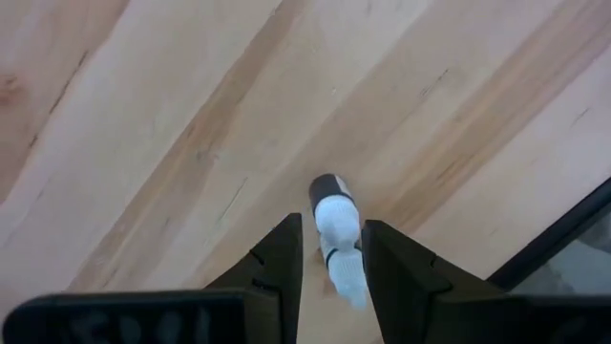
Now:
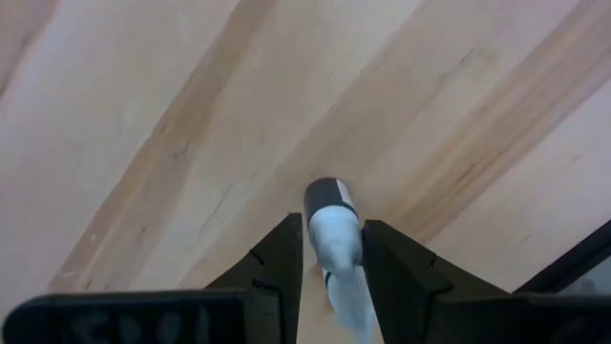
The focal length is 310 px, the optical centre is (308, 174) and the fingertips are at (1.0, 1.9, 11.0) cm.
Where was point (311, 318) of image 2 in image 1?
[312, 301]
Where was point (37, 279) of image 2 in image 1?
[69, 266]
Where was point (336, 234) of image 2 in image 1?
[337, 220]
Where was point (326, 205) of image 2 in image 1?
[329, 195]
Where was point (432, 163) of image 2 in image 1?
[417, 162]
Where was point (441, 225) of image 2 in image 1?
[426, 216]
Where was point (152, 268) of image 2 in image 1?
[172, 256]
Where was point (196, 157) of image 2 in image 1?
[217, 157]
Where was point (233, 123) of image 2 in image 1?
[249, 129]
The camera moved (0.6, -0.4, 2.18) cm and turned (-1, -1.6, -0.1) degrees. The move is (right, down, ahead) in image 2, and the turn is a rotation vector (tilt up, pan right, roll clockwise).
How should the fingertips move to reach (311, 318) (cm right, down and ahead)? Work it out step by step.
Match in image 1: (312, 301)
Lens distortion: small
Corrected for the turn = (312, 301) rotated by (1, 1.6, 0.1) degrees = (320, 295)
Parallax in y = 295 - 318 = -23 px
Pixels from centre = 295 - 174 = 121 px
Depth = (focal length · move down - pixels from centre · move ahead) / parallax = (310 · (-0.4) - 121 · 2.18) / (-23) = (-124 - 263.78) / (-23) = -387.78 / (-23) = 16.9 cm
Right of the camera = (x - centre x) · depth / focal length = (311 - 308) · 16.9 / 310 = 0.2 cm
Down from the camera = (y - centre y) · depth / focal length = (318 - 174) · 16.9 / 310 = 7.9 cm
From the fingertips = (right, down, depth) - fingertips = (0.2, 7.9, 16.9) - (1.0, 1.9, 11.0) = (-0.8, 6.0, 5.9) cm
Is that point where the fingertips would close? no
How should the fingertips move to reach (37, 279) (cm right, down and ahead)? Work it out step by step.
Match in image 1: (69, 266)
Lens distortion: small
Corrected for the turn = (69, 266) rotated by (1, 1.6, 0.1) degrees = (83, 258)
Parallax in x = 83 - 37 = 46 px
Pixels from centre = 83 - 308 = -225 px
Depth = (focal length · move right - pixels from centre · move ahead) / parallax = (310 · 0.6 - (-225) · 2.18) / 46 = (186 - (-490.5)) / 46 = 676.5 / 46 = 14.7 cm
Right of the camera ≈ -13.0 cm
Down from the camera ≈ 5.0 cm
From the fingertips = (right, down, depth) - fingertips = (-13.0, 5.0, 14.7) - (1.0, 1.9, 11.0) = (-14.0, 3.1, 3.7) cm
Is that point where the fingertips would close? no
